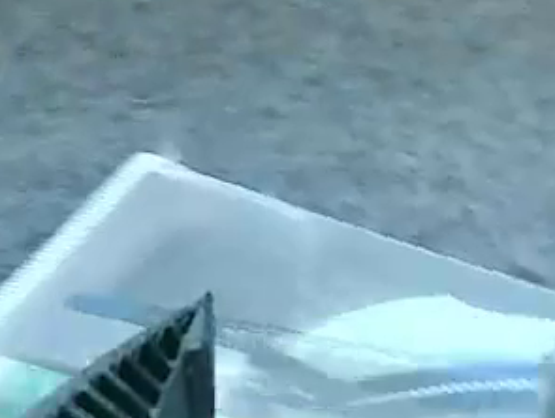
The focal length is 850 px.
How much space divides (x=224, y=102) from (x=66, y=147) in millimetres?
57

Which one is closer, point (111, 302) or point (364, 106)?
point (111, 302)

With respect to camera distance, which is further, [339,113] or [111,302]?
[339,113]

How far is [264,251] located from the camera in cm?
26.3

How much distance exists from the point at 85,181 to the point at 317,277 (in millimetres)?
79

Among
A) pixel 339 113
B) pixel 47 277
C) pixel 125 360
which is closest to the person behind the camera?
pixel 125 360

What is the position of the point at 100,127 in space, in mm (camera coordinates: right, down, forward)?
(-59, -27, 280)

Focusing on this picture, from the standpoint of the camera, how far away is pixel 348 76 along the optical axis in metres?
0.311

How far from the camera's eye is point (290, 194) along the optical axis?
274mm

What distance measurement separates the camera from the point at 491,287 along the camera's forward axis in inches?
10.41

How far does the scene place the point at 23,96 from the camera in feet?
0.929

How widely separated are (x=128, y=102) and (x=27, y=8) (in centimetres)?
5.9

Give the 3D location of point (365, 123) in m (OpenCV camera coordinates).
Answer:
(0.031, -0.030, 0.298)

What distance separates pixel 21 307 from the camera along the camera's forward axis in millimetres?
235

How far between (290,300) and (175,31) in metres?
0.117

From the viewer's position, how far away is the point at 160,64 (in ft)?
0.989

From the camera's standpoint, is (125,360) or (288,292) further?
(288,292)

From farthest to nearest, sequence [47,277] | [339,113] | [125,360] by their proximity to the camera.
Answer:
1. [339,113]
2. [47,277]
3. [125,360]

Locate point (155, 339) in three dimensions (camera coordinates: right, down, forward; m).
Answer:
(-0.018, 0.019, 0.123)

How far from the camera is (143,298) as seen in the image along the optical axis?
0.811ft

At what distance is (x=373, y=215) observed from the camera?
27.5 centimetres

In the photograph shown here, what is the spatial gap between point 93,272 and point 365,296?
81 mm

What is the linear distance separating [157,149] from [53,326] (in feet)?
0.231
